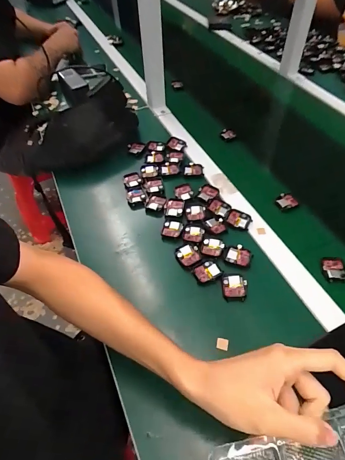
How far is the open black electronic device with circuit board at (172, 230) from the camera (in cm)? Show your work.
Edge pixels: (161, 229), (182, 229)
True size ≈ 3.8 cm
Size in the image = 182 - 161 = 21 px
Focal length ≈ 310 px
Depth = focal length × true size / size in the image = 310 × 3.8 / 21 = 56.1 cm
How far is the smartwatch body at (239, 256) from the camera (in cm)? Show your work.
Edge pixels: (223, 256), (252, 256)
True size ≈ 4.7 cm
Size in the image = 252 - 223 = 29 px
Depth = focal length × true size / size in the image = 310 × 4.7 / 29 = 50.2 cm
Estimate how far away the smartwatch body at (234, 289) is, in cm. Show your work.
Edge pixels: (221, 287), (247, 287)
True size ≈ 4.0 cm
Size in the image = 247 - 221 = 26 px
Depth = focal length × true size / size in the image = 310 × 4.0 / 26 = 47.7 cm
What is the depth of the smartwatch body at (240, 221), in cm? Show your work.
Edge pixels: (227, 215), (249, 225)
True size ≈ 4.5 cm
Size in the image = √((249 - 227)² + (225 - 215)²) = 24 px
Depth = focal length × true size / size in the image = 310 × 4.5 / 24 = 58.1 cm
